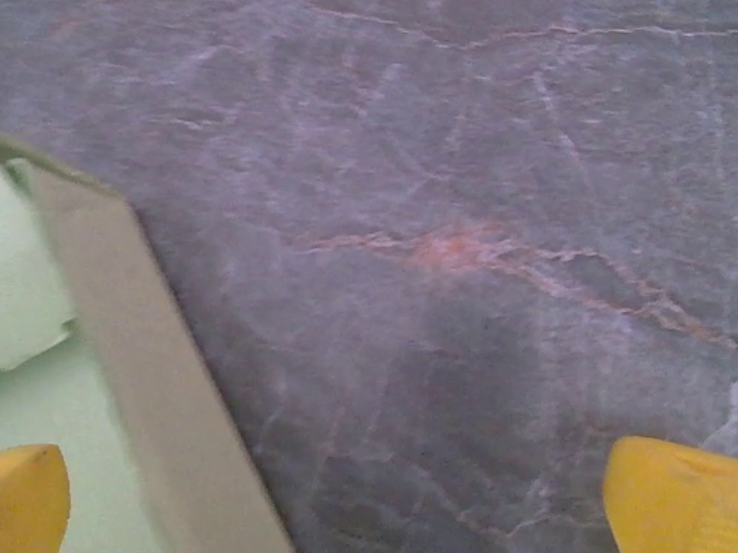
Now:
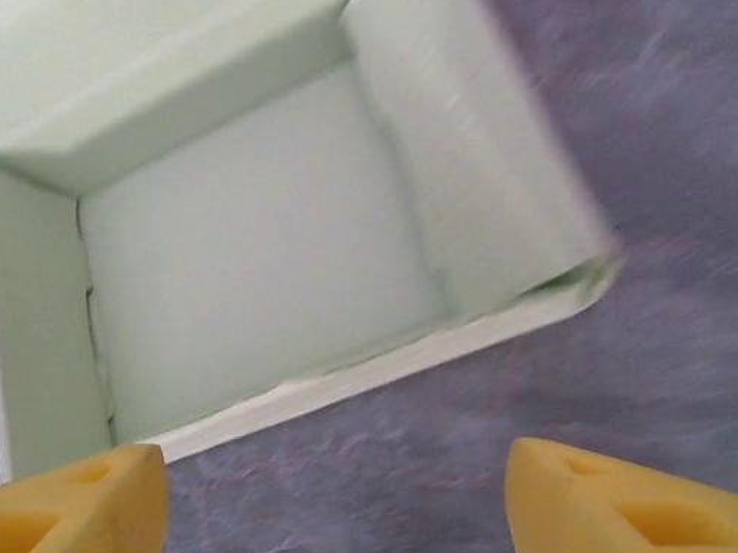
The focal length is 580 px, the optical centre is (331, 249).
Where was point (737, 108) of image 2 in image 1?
out of view
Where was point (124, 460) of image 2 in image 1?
on the gripper
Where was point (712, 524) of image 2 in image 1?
on the gripper
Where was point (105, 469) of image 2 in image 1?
on the gripper
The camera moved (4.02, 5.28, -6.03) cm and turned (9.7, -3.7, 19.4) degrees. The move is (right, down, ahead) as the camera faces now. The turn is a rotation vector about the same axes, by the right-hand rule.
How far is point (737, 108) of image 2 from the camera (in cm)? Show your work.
Same point in image 1: out of view, so can't triangulate
Depth ≈ 14.2 cm
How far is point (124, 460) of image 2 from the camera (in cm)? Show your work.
Same point in image 1: it moves with the camera, so can't triangulate
Depth ≈ 8.3 cm
